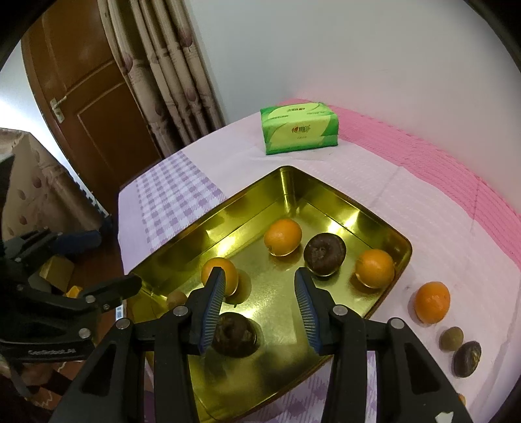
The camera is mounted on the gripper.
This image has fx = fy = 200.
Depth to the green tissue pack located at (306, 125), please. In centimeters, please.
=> 29.7 cm
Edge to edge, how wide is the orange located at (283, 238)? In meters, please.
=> 0.039 m
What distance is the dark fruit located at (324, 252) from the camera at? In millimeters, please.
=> 173 mm
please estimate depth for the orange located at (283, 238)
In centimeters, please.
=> 19.1 cm
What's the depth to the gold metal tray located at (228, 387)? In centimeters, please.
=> 13.3 cm
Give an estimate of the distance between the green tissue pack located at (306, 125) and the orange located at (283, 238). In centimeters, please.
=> 21.2 cm
